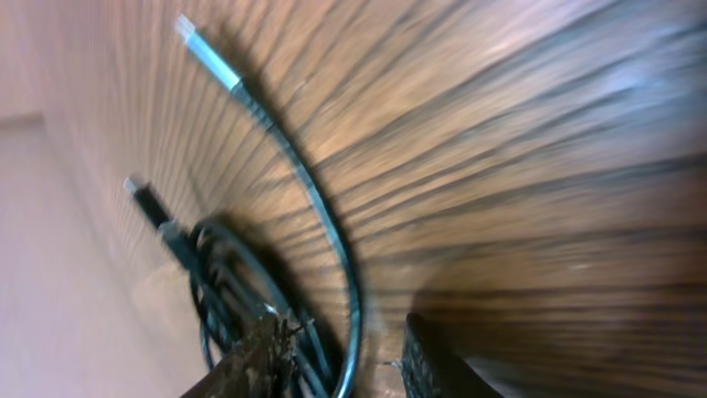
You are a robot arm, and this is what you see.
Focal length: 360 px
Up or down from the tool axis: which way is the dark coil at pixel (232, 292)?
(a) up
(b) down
b
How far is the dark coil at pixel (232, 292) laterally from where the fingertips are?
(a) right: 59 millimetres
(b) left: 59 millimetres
b
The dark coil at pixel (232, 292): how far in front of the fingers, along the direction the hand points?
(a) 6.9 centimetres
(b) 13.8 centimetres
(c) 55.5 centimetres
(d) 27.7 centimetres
a
